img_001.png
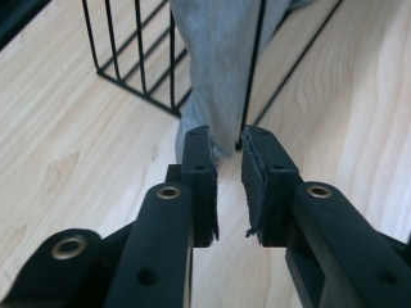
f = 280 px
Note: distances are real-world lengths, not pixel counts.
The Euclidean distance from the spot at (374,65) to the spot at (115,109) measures 210mm.
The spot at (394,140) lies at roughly 180mm from the camera.
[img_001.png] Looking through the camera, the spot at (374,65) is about 206mm away.
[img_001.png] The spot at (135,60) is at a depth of 261mm.
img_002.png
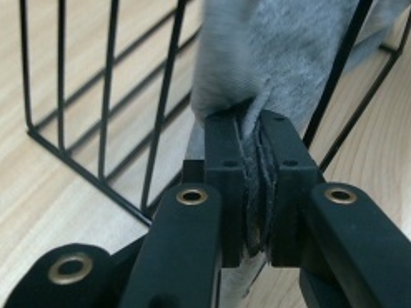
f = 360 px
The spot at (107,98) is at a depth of 202mm.
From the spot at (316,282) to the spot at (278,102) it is 73mm.
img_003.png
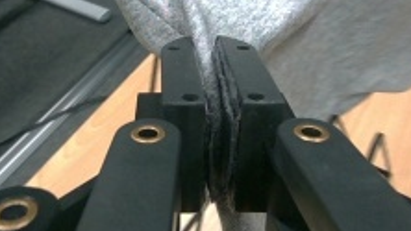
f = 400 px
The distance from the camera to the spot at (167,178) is 65mm.
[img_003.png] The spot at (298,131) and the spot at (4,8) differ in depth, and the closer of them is the spot at (298,131).
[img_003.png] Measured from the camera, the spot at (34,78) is 1464mm away.
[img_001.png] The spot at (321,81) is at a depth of 210mm.
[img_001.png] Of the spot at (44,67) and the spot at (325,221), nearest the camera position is the spot at (325,221).
